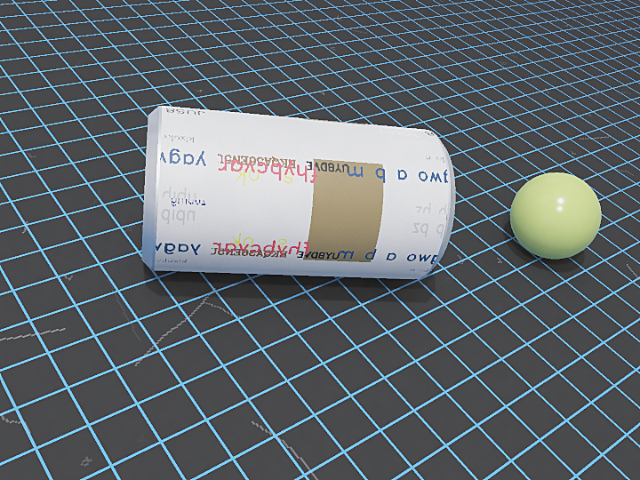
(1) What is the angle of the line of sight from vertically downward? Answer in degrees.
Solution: 50
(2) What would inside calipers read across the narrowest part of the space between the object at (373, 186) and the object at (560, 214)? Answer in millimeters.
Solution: 54
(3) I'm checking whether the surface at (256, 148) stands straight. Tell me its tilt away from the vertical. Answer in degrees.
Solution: 68
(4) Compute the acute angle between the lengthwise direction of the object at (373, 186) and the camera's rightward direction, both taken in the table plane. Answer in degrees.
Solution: 9
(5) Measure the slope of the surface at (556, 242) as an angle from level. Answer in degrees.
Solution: 89
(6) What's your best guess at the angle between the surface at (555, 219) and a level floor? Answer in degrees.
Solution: 63
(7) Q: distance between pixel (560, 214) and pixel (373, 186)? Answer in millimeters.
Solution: 107
